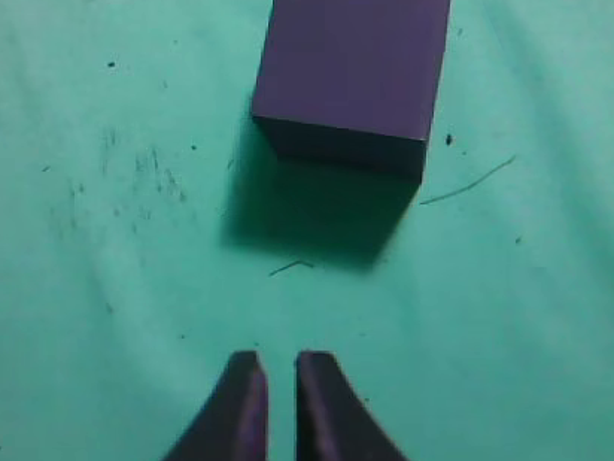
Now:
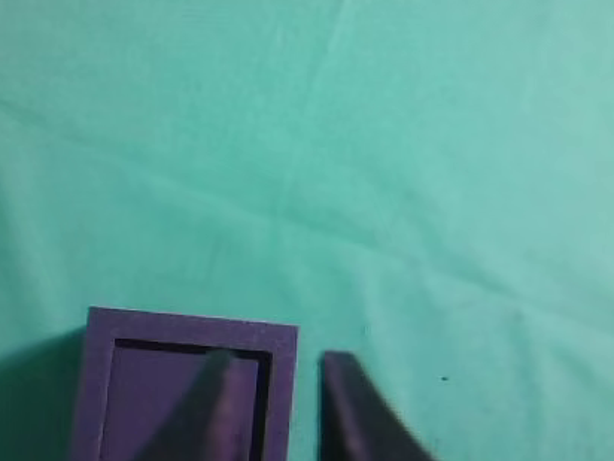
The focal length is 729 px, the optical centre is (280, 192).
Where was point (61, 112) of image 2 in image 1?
out of view
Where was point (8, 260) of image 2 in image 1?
out of view
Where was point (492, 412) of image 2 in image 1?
[174, 89]
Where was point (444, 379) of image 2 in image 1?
[117, 70]
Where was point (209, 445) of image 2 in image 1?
on the gripper
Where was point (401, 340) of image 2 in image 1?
[63, 43]
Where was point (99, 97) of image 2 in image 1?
out of view
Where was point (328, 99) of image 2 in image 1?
out of view
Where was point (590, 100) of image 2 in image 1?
out of view
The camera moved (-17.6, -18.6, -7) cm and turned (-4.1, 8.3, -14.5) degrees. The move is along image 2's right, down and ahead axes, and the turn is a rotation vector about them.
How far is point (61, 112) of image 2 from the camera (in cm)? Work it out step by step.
Match in image 1: out of view, so can't triangulate
Depth by eye ≈ 37.5 cm
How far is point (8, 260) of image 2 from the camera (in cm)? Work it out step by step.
Match in image 1: out of view, so can't triangulate
Depth by eye ≈ 36.0 cm
